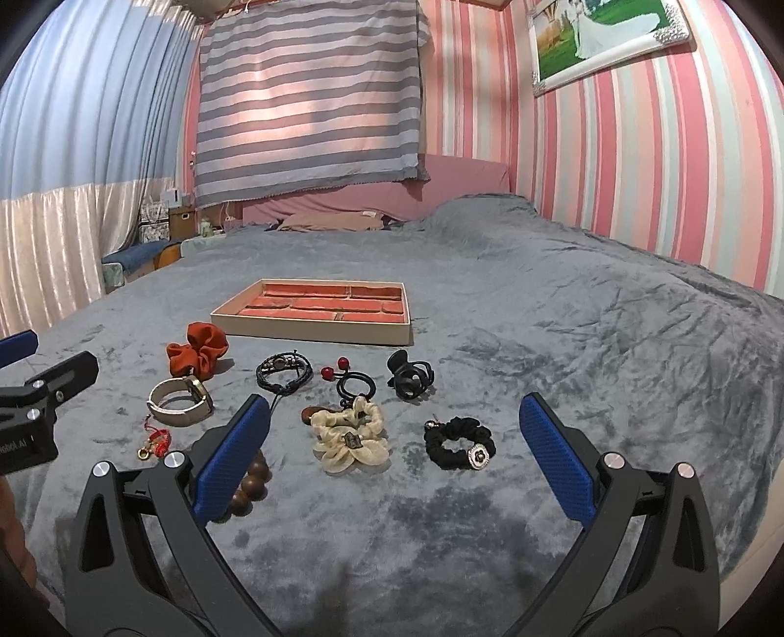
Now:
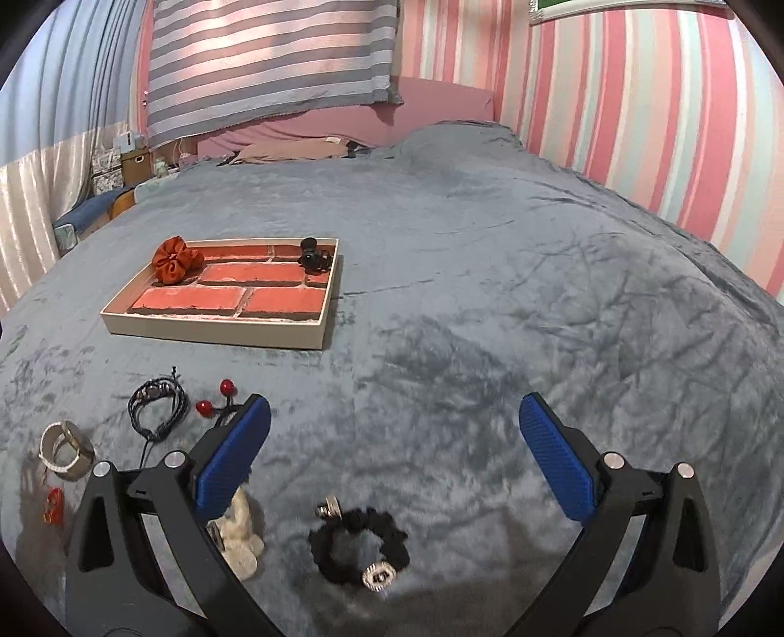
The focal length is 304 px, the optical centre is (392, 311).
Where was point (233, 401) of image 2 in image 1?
[348, 370]
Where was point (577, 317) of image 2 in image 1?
[584, 321]
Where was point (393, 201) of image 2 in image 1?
[433, 262]
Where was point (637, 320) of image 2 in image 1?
[629, 316]
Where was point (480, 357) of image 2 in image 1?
[518, 347]
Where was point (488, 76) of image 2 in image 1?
[503, 150]
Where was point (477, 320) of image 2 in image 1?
[512, 329]
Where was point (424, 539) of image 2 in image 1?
[502, 439]
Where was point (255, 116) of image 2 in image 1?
[297, 188]
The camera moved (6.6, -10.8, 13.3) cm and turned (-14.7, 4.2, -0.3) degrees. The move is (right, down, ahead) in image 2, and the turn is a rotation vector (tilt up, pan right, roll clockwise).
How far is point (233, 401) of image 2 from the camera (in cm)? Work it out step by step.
In image 1: (348, 370)
Lens distortion: too large to triangulate
Depth ≈ 25.2 cm
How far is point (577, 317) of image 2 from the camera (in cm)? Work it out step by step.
In image 1: (584, 321)
Lens distortion: too large to triangulate
Depth ≈ 33.4 cm
